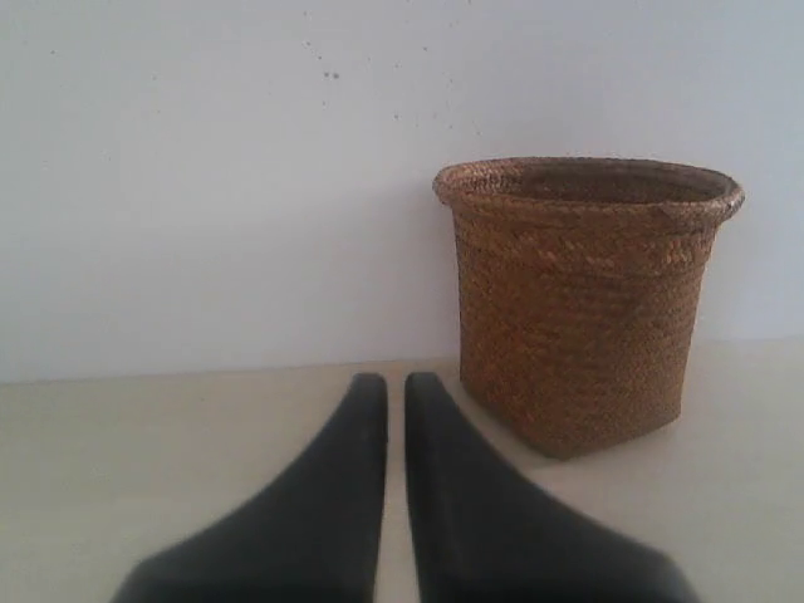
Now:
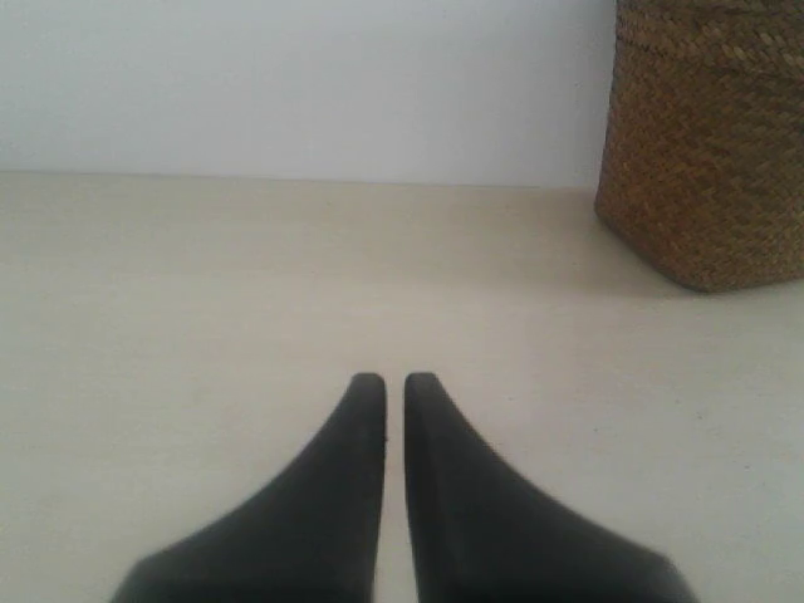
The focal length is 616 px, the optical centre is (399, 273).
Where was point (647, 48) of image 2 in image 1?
[480, 249]
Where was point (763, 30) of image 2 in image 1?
[566, 239]
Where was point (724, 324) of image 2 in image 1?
[583, 492]
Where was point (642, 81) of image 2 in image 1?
[480, 275]
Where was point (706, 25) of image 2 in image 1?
[522, 235]
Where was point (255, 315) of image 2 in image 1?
[116, 546]
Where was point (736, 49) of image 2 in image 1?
[548, 253]
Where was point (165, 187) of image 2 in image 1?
[19, 399]
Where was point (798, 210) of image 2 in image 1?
[625, 379]
